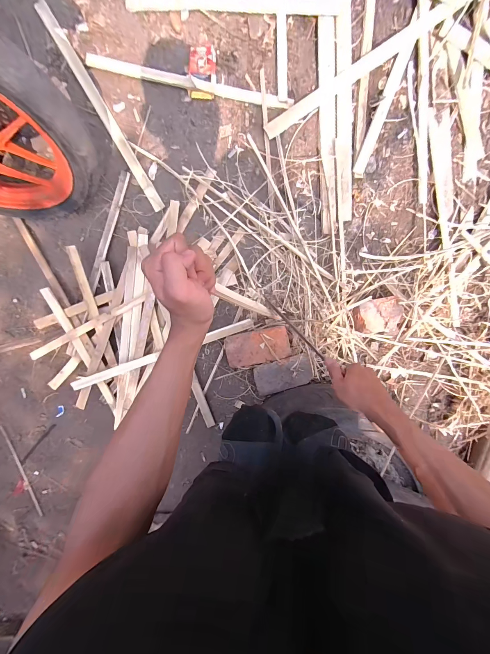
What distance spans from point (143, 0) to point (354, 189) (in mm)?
692

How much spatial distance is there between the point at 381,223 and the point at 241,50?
548mm

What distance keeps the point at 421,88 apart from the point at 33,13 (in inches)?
38.87

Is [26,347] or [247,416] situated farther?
[26,347]

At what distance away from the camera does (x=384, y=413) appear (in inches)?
16.45

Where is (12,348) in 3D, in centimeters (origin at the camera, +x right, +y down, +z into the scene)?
(-69.1, 6.9, 85.9)

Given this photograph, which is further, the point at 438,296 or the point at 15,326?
the point at 15,326

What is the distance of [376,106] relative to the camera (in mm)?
710

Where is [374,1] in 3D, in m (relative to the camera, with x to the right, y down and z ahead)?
(0.310, -0.768, 0.703)

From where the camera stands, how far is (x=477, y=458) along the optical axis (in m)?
0.70

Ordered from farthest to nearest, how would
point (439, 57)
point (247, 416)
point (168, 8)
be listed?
point (168, 8) → point (439, 57) → point (247, 416)

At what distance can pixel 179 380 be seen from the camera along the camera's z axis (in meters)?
0.32

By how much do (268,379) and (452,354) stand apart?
1.647 ft

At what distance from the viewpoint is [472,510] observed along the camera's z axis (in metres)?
0.30

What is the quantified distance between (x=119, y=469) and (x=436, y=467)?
15.49 inches

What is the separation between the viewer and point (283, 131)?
72.9cm

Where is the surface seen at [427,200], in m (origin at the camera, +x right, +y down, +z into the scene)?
(0.471, -0.321, 0.713)

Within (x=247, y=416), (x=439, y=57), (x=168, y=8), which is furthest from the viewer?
(x=168, y=8)

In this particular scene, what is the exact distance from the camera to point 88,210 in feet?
2.67

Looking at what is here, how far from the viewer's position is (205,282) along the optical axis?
326 mm

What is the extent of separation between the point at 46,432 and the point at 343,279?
3.389ft

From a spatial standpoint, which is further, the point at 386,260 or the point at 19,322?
the point at 19,322

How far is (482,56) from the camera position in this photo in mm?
662
